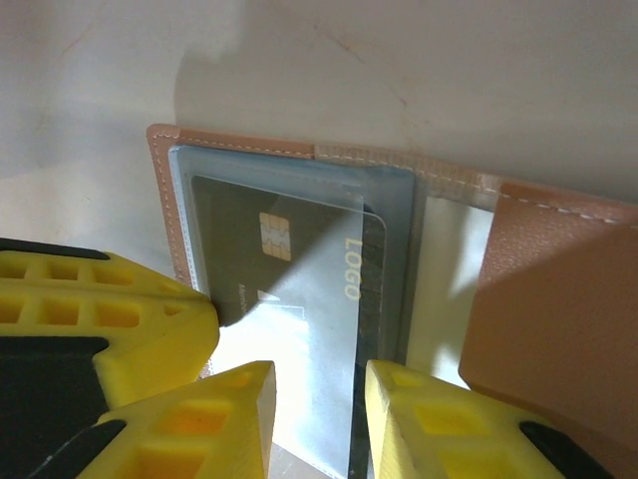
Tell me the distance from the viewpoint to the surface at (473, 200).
76mm
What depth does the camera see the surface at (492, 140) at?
73mm
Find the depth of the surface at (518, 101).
68mm
